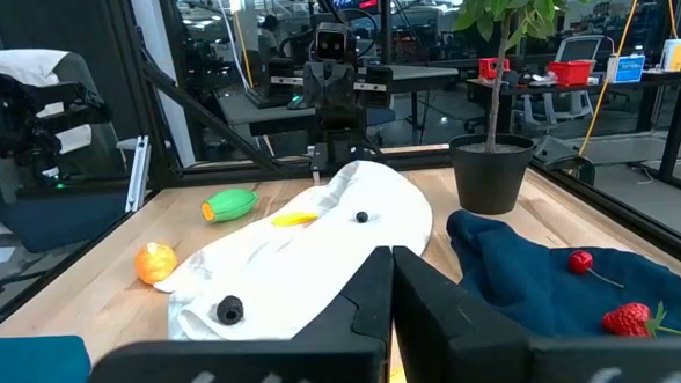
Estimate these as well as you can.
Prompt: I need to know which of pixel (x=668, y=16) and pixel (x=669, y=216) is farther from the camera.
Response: pixel (x=668, y=16)

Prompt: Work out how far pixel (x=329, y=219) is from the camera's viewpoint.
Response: 50.9cm

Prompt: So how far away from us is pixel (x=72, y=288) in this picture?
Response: 44.7cm

